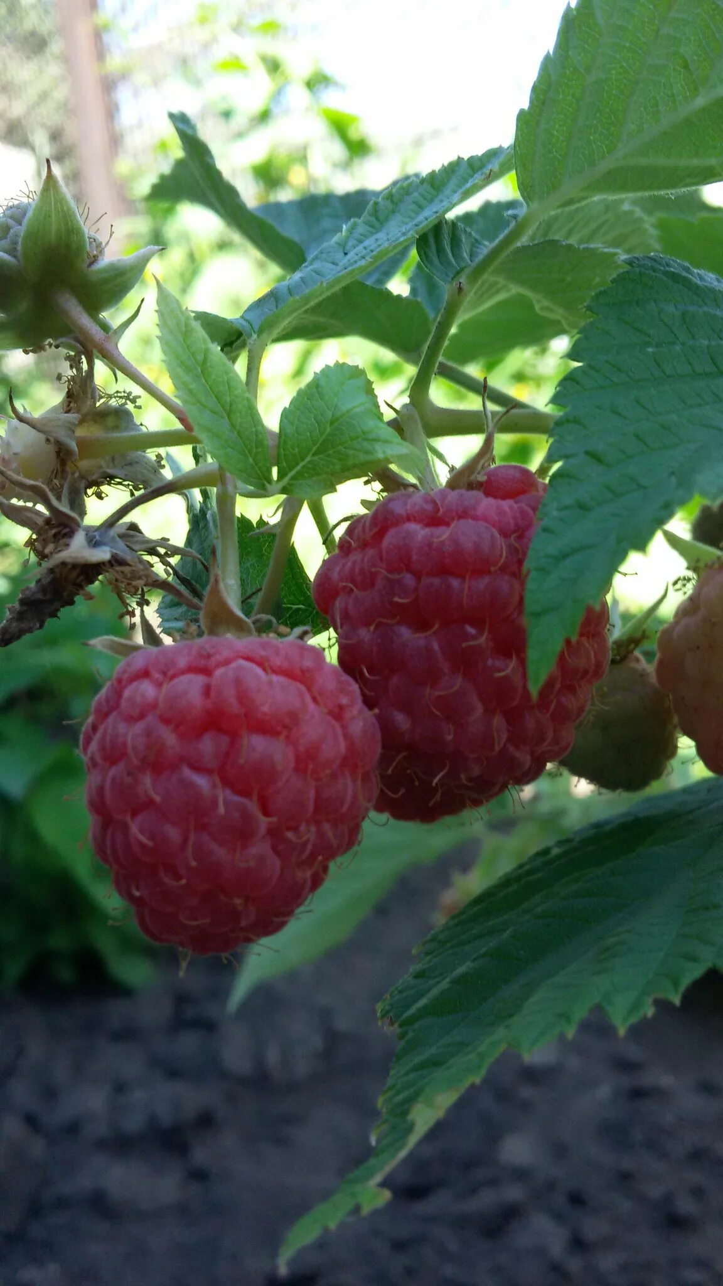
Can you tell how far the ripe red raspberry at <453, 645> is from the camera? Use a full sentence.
The camera is separated from the ripe red raspberry at <453, 645> by 0.137 meters.
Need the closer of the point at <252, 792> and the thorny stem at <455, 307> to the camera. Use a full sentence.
Of the two, the point at <252, 792> and the thorny stem at <455, 307>, the one nearest the camera is the point at <252, 792>.
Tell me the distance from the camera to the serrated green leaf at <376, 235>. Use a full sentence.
By my estimate, the serrated green leaf at <376, 235> is 0.149 meters from the camera.
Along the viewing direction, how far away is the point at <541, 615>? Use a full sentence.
The depth of the point at <541, 615> is 0.122 meters.
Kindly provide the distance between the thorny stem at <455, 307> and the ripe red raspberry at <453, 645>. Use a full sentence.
A string stretched from the thorny stem at <455, 307> to the ripe red raspberry at <453, 645> would measure 0.030 meters.
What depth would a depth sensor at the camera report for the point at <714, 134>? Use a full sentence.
The distance from the camera to the point at <714, 134> is 0.147 meters.
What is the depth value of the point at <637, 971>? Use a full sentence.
The image puts the point at <637, 971> at a depth of 0.146 meters.
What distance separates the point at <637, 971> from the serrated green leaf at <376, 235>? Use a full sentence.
The point at <637, 971> and the serrated green leaf at <376, 235> sit about 0.061 meters from each other.
